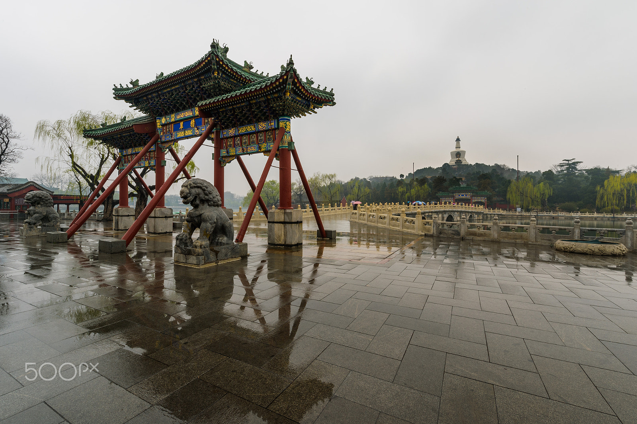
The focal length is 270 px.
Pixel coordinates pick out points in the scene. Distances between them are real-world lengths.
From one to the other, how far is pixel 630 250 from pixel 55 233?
18.8 metres

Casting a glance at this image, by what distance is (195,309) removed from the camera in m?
3.50

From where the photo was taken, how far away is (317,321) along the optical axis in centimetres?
319

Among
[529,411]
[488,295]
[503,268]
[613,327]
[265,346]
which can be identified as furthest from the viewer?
[503,268]

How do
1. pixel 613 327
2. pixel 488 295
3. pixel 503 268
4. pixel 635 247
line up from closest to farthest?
1. pixel 613 327
2. pixel 488 295
3. pixel 503 268
4. pixel 635 247

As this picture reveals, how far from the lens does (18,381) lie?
2.00 meters

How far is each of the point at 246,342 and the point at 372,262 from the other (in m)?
4.63

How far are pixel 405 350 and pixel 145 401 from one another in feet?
7.08

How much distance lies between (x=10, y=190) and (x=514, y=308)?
35.9 meters

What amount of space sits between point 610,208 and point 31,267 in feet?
209

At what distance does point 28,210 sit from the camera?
1081 centimetres

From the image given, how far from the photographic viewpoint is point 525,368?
2293 millimetres

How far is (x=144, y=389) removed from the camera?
1.98m

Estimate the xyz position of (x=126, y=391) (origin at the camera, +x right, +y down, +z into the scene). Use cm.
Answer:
(-139, 130, 193)

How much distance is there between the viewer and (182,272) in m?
5.43

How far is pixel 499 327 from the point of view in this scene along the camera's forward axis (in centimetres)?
309

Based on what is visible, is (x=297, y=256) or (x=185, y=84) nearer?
(x=297, y=256)

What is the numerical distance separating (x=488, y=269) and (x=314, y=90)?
309 inches

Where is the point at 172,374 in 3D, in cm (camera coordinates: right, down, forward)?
(-118, 131, 216)

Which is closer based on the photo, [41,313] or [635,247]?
[41,313]

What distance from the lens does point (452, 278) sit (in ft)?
17.4

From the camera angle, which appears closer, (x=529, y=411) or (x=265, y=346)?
(x=529, y=411)

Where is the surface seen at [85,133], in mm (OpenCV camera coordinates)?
(-11910, -4007, 13633)
